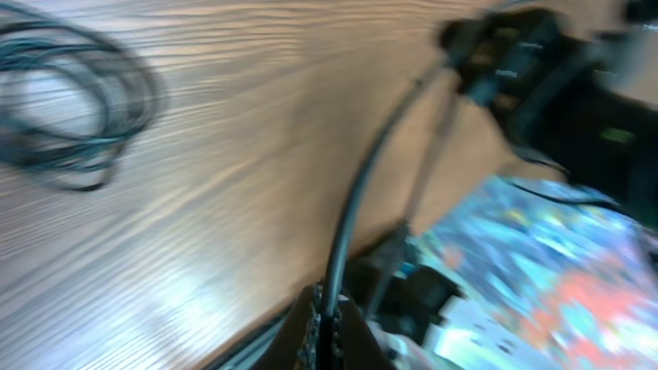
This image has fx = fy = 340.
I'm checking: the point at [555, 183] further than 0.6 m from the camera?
Yes
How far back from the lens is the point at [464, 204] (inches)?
About 39.2 in.
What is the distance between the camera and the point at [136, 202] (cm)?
Maybe 31.7 cm.
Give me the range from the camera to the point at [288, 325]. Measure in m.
It's roughly 0.071 m from the lens.
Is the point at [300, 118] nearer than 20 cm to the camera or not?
No
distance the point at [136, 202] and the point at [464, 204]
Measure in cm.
Estimated: 89.6 cm.
